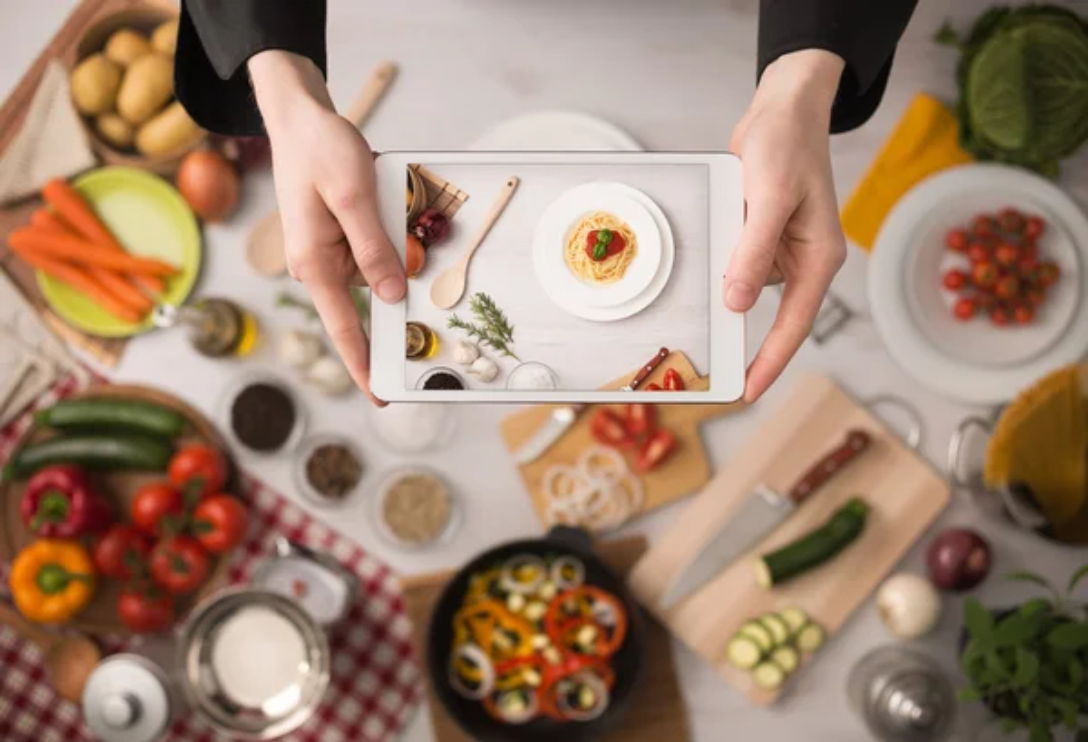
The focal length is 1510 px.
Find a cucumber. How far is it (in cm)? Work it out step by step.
Location: (113, 418)
Edge pixels: (38, 412), (185, 421)
Size in pixels = √((185 − 38)² + (421 − 412)²) = 147 px
Actual size ≈ 12.6 cm
Distance from the camera = focal length × actual size / size in pixels = 1510 × 12.6 / 147 = 129.4 cm
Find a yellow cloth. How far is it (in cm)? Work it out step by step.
Location: (903, 165)
Edge pixels: (847, 236), (947, 107)
Size in pixels = √((947 − 847)² + (236 − 107)²) = 163 px
Actual size ≈ 13.9 cm
Distance from the camera = focal length × actual size / size in pixels = 1510 × 13.9 / 163 = 128.8 cm
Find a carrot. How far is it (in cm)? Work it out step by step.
Location: (86, 253)
Edge pixels: (8, 236), (174, 273)
Size in pixels = √((174 − 8)² + (273 − 236)²) = 170 px
Actual size ≈ 14.5 cm
Distance from the camera = focal length × actual size / size in pixels = 1510 × 14.5 / 170 = 128.8 cm
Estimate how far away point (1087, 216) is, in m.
1.277
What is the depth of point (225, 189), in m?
1.277
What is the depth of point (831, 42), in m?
0.989
